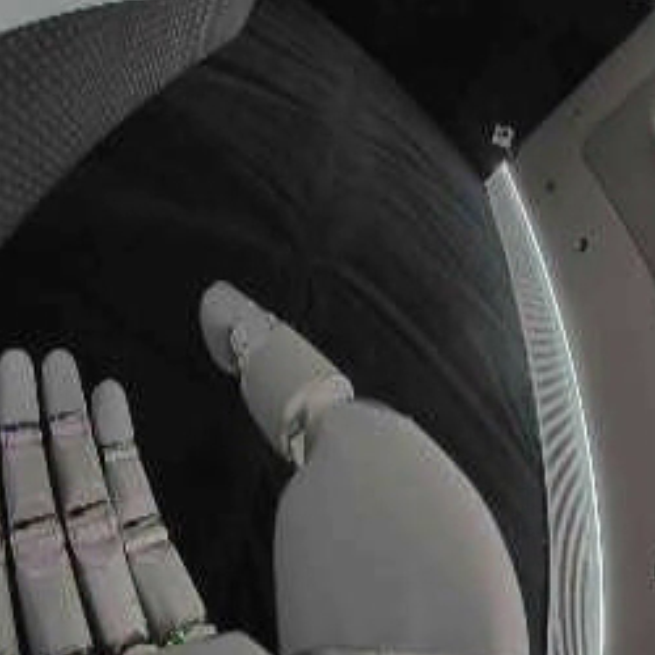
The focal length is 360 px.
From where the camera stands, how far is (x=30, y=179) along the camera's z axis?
209 mm

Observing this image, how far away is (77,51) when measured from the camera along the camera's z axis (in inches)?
7.88

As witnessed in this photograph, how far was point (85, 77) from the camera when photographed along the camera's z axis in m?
0.227

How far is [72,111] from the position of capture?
231mm

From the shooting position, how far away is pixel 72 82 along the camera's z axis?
0.212 meters

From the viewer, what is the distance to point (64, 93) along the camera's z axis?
0.208 meters
